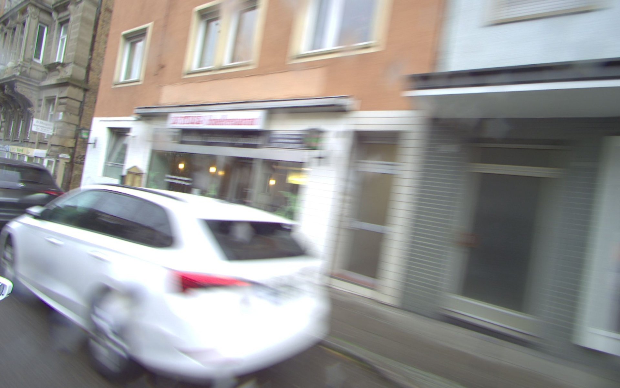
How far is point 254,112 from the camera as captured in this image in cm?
689

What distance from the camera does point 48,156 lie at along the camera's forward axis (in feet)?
44.4

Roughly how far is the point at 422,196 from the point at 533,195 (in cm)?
147

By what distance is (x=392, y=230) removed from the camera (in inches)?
205

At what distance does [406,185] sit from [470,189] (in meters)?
0.95

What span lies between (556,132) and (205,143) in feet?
23.6

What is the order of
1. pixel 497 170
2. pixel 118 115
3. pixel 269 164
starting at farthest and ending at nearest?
pixel 118 115, pixel 269 164, pixel 497 170

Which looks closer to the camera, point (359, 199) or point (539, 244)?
point (539, 244)

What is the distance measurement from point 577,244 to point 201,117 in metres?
7.62

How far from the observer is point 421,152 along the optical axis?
16.6 feet

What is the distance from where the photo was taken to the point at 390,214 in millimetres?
5580

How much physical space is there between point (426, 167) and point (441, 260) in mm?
1400

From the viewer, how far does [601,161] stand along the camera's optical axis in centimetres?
387

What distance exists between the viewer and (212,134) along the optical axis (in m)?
8.07

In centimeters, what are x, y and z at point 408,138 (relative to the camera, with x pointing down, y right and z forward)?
(-101, 158, 520)

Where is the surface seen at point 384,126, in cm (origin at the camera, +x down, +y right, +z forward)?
(-126, 126, 549)

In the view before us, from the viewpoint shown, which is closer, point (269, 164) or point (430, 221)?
point (430, 221)

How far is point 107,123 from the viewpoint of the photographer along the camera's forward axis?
11.4 m

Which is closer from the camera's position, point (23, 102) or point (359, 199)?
point (359, 199)

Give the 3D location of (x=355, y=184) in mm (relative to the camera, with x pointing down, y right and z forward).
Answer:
(-341, 846, 6109)

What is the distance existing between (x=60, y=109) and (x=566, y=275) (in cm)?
1798

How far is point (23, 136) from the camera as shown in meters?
16.4

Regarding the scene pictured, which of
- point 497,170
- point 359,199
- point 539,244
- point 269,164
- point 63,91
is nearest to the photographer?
point 539,244
